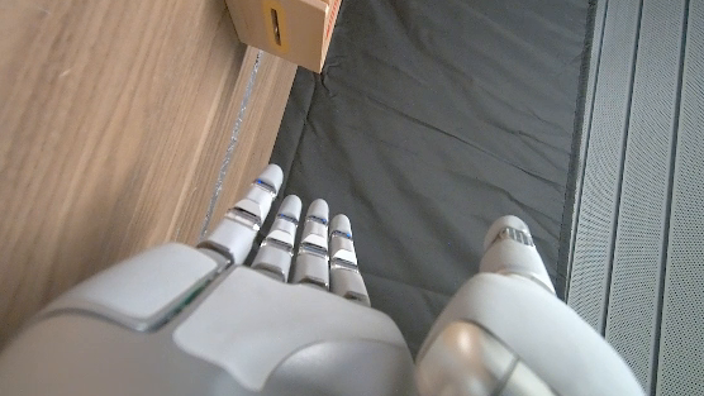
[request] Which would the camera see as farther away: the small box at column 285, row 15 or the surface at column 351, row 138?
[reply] The surface at column 351, row 138
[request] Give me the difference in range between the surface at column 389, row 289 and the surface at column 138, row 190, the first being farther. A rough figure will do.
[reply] 46 cm
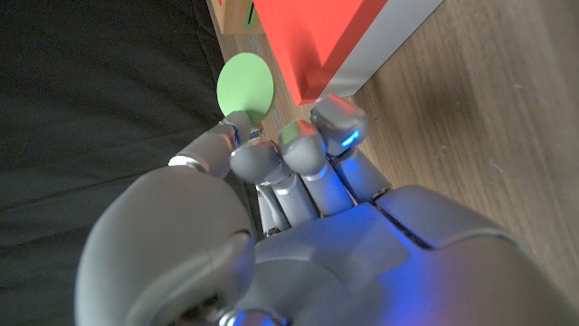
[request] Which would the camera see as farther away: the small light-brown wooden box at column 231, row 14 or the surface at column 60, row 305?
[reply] The surface at column 60, row 305
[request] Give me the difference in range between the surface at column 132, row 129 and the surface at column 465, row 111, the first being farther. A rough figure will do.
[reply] 44 cm
